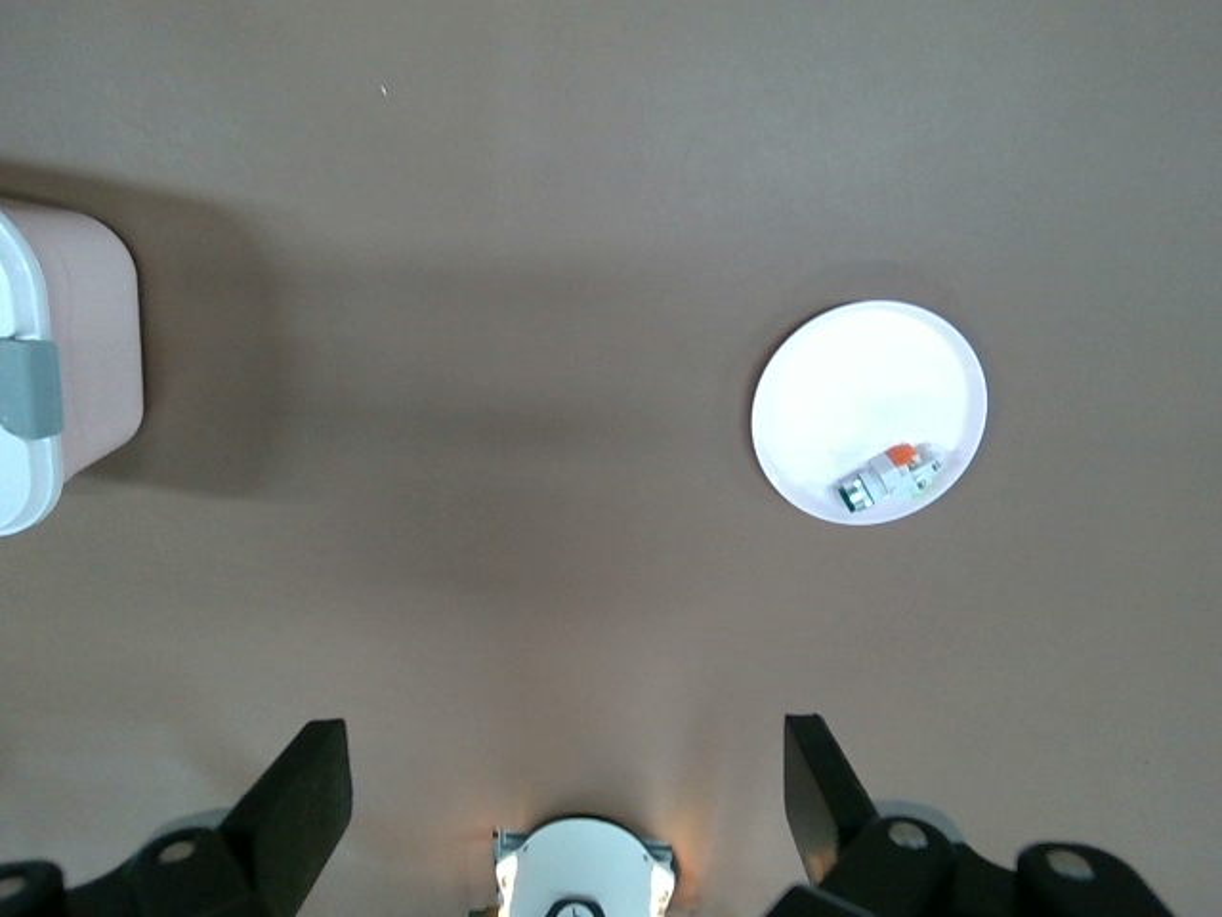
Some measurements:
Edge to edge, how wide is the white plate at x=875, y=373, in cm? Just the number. 18.6
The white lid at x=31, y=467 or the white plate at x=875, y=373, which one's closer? white lid
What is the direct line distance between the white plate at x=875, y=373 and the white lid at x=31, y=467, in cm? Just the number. 61.0
